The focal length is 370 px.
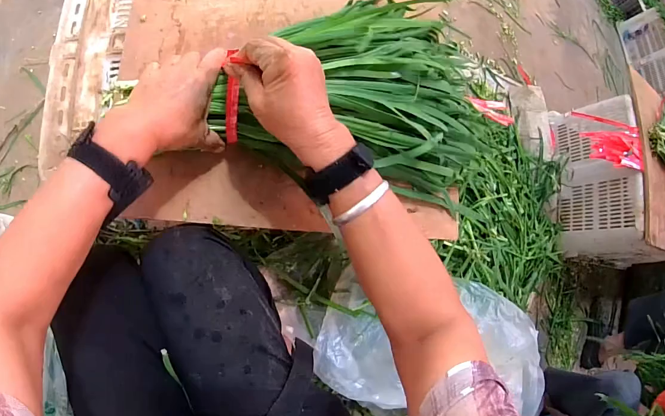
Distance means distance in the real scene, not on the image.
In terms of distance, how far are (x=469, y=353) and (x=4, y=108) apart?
3.288 ft

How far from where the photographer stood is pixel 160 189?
37.3 centimetres

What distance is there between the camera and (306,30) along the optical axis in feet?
1.192

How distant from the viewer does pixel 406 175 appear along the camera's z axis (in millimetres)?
434

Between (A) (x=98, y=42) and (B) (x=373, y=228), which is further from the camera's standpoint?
(A) (x=98, y=42)

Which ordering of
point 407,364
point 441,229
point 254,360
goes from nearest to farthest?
point 407,364 → point 254,360 → point 441,229

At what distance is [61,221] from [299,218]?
0.260 meters

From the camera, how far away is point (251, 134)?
1.218ft

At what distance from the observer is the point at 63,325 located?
0.296m

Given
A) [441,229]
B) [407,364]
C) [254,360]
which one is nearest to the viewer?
[407,364]

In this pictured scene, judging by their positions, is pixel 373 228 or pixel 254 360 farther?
pixel 254 360

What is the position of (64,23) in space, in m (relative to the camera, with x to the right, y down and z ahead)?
(-0.348, -0.264, 0.359)

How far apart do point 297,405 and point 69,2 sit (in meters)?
0.617

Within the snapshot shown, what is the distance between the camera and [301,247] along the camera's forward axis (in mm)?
735

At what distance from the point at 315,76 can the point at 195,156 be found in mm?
181

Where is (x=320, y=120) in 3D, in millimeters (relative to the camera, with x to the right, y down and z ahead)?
(-8, -69, 288)

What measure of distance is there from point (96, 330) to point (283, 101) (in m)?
0.294

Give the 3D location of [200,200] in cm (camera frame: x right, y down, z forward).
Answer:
(-14.4, -0.9, 38.3)

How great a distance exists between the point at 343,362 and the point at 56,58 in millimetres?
685

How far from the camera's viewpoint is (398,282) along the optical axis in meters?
0.294

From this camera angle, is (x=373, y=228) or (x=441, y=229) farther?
(x=441, y=229)

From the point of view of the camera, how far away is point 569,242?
0.922 meters

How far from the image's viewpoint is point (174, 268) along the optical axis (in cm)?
35.3
